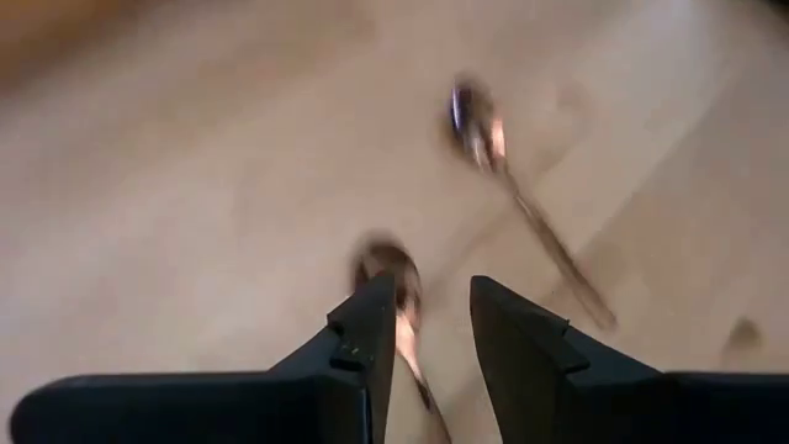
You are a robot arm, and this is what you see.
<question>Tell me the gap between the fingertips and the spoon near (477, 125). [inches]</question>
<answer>Close to 6.3 in.</answer>
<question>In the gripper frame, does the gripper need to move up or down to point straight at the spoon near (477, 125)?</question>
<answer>Move the gripper up.</answer>
